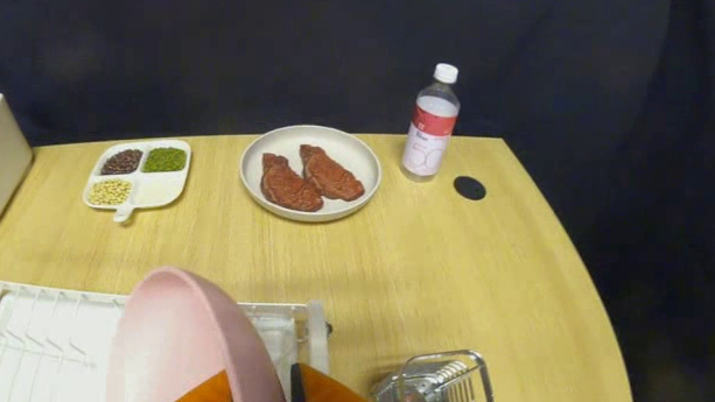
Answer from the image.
Tell me the distance from the viewpoint to the light wooden table at (419, 267). No need to be exact. Tell me briefly.
429 millimeters, roughly.
Tell me the distance from the viewpoint to the dark cloth wall at (256, 35). No need to be exact. Tell me briefly.
515 millimeters, roughly.
Tell me the distance from the viewpoint to the spot at pixel (8, 32). No need to be exact. Tell me briefly.
390 millimeters, roughly.
Tell me the distance from the viewpoint to the spot at pixel (219, 393). No need to be exact. Tell me briefly.
103 millimeters, roughly.
Tell me the distance from the viewpoint to the spot at pixel (537, 300). No need to be exact. Tell me briefly.
412 millimeters, roughly.
